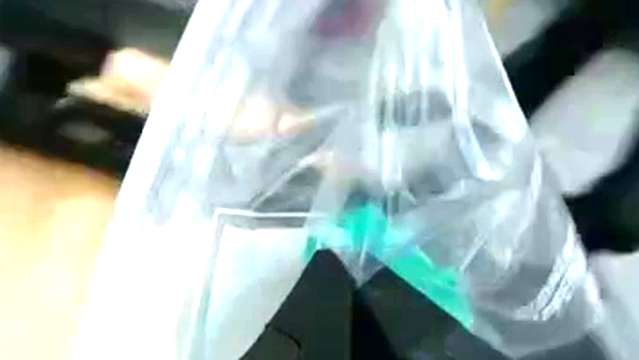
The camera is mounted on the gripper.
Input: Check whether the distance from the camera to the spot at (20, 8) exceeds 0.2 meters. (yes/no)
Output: Yes
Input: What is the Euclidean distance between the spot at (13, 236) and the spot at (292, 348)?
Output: 0.412 meters
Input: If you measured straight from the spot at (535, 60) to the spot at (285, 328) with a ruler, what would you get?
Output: 0.496 meters
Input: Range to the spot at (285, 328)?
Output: 0.072 meters
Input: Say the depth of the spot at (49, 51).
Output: 0.399 meters
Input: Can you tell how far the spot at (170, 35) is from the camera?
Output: 1.857 meters
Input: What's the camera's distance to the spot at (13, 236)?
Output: 0.414 meters
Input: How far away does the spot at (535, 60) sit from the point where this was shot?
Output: 0.513 meters
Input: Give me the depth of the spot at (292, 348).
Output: 0.067 meters
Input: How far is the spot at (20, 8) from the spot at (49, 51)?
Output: 0.035 meters
